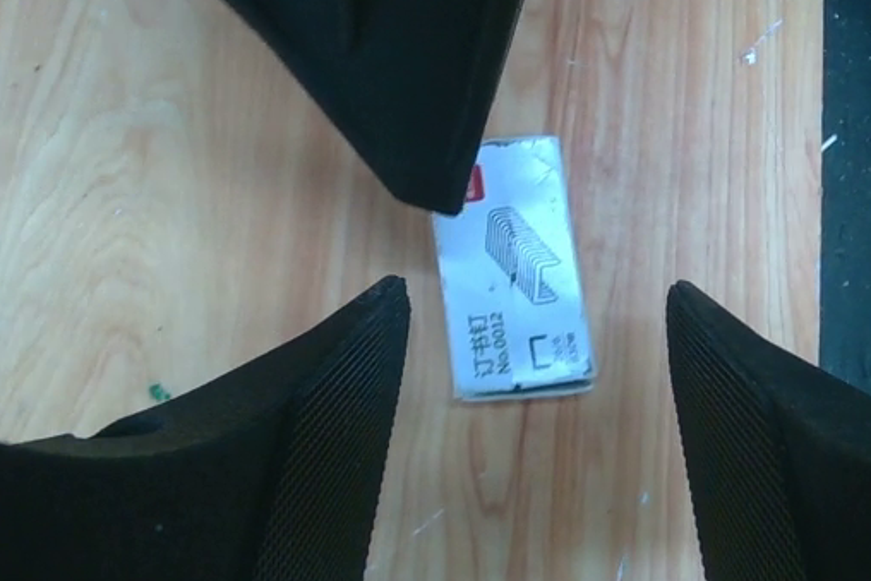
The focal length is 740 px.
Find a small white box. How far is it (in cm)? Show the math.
Location: (518, 338)
Opposite edges: (491, 141), (527, 397)
Size in pixels = sqrt((527 - 491)^2 + (397 - 141)^2) = 259 px
Actual size: about 5.7 cm
Distance from the camera = focal length * actual size / size in pixels = 740 * 5.7 / 259 = 16.3 cm
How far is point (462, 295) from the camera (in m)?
0.162
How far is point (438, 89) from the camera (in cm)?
11.6
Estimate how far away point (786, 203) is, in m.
0.182
